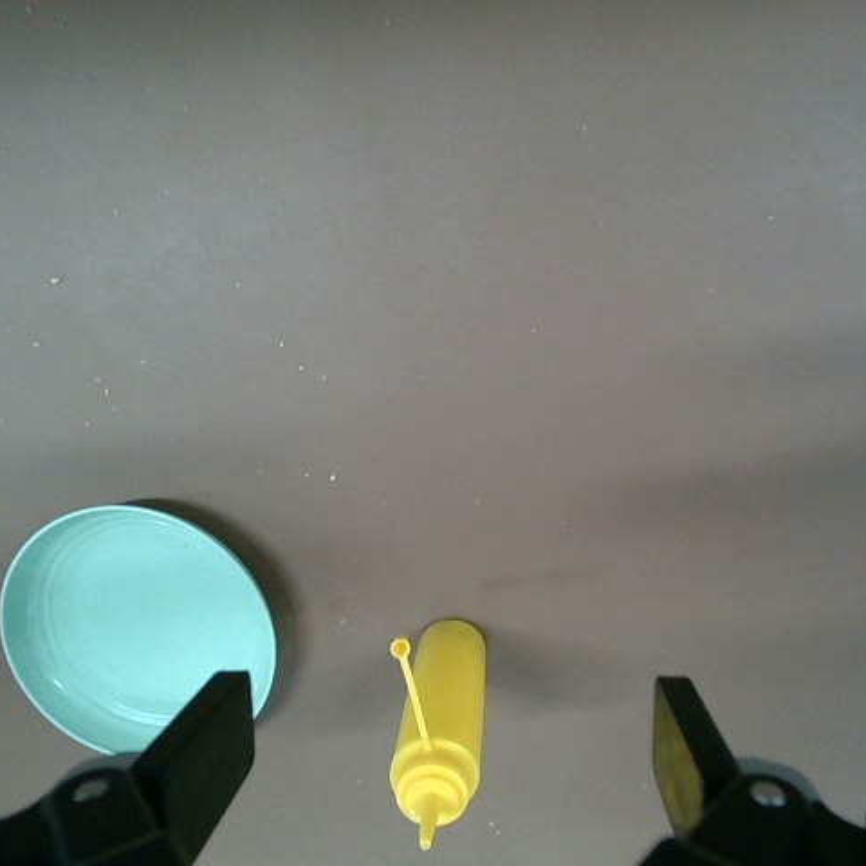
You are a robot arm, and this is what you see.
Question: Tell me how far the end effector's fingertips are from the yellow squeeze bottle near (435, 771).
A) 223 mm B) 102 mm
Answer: A

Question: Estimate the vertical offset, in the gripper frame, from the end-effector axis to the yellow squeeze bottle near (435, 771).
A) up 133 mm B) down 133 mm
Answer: B

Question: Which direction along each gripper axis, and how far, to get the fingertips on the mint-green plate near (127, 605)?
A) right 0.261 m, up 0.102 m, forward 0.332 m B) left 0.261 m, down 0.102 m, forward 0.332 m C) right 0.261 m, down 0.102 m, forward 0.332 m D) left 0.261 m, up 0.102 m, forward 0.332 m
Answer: B

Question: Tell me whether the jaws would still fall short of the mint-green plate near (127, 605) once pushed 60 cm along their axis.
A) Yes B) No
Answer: B

